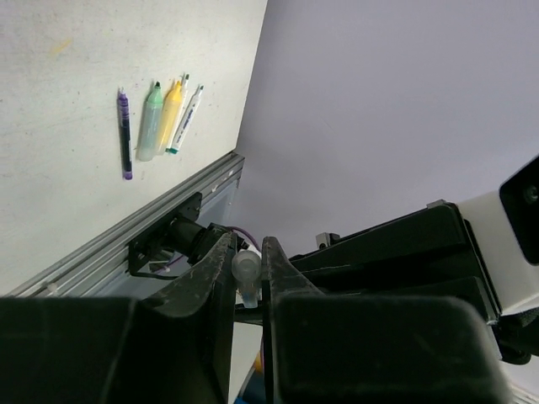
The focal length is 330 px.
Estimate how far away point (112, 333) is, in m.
0.036
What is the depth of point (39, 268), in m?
0.359
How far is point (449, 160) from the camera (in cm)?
63.4
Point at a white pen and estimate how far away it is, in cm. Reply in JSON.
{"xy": [186, 121], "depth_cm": 49.9}
